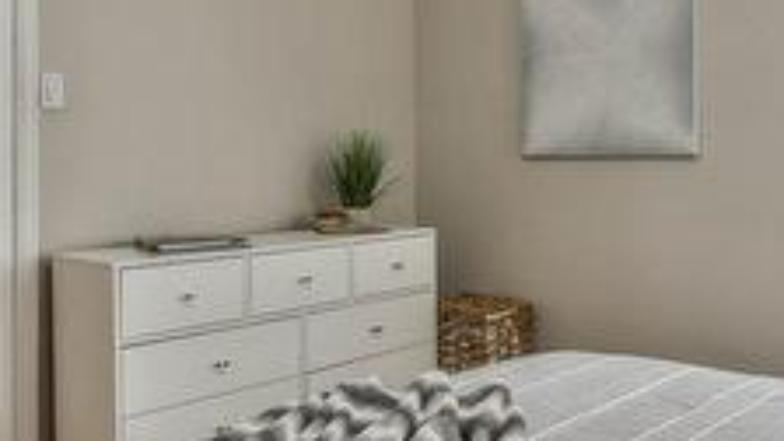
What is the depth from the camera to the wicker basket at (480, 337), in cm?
332.6
